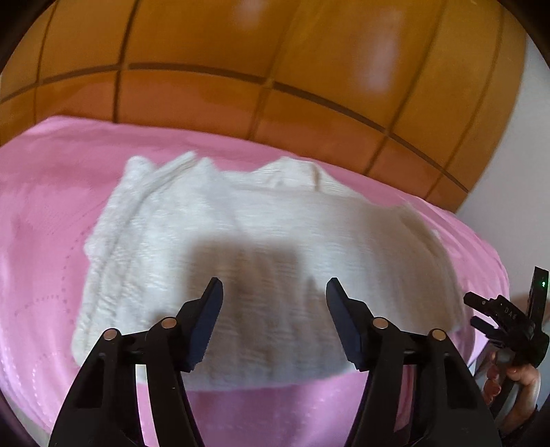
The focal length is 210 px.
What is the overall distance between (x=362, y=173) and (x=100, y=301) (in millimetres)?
724

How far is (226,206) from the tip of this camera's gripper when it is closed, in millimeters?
102

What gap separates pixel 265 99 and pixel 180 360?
0.533 metres

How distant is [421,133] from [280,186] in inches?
24.01

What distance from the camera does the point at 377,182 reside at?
658 millimetres

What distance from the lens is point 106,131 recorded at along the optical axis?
0.331 m

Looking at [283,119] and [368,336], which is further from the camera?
[283,119]

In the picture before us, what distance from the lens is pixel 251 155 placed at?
1.406 ft

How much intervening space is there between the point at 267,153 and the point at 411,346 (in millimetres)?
462

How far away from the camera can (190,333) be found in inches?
2.76

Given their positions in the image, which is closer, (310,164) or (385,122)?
(310,164)

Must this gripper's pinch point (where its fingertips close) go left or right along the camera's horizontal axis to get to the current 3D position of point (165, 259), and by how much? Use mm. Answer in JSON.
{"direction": "left", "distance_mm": 81}

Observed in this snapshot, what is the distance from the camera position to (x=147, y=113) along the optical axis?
407mm

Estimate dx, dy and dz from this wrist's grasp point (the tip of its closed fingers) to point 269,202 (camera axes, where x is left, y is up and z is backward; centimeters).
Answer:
(0.5, 6.6, -9.0)

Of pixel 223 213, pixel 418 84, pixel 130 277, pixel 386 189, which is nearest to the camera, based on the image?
pixel 130 277

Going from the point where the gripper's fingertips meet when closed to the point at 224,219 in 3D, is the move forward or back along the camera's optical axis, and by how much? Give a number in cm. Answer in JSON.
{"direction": "forward", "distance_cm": 5.5}

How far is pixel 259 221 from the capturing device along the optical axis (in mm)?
197

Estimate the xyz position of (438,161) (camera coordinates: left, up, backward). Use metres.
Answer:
(-0.653, 0.277, -0.624)

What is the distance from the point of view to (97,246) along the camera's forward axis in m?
0.124

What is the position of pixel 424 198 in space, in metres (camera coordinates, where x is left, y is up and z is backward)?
(-0.668, 0.145, -0.764)

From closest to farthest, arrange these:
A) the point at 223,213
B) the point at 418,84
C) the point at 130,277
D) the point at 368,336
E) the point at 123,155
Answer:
the point at 368,336 < the point at 130,277 < the point at 223,213 < the point at 123,155 < the point at 418,84

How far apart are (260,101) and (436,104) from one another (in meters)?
0.583

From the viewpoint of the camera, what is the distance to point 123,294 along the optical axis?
116 millimetres

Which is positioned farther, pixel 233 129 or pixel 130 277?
pixel 233 129

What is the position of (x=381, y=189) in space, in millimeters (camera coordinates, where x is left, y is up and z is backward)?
(-344, 135, -614)

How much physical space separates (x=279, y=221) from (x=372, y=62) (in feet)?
1.744

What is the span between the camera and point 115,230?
141mm
